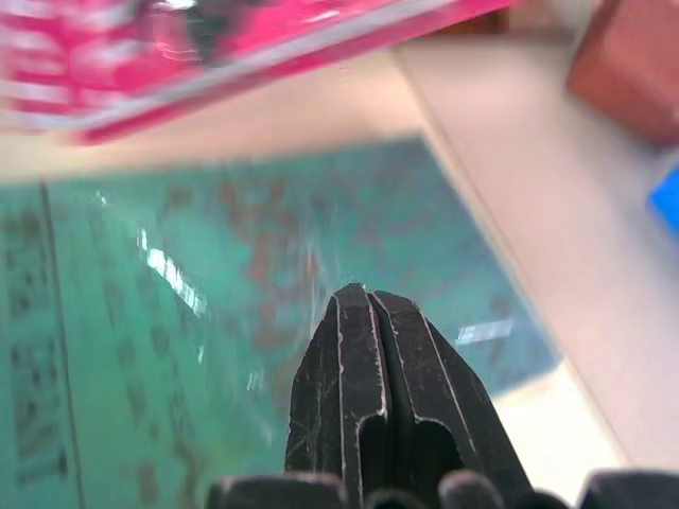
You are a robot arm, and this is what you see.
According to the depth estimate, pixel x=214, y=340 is 176 mm from the camera.
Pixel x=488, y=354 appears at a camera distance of 212 mm.
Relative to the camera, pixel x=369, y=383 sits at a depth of 62 mm.
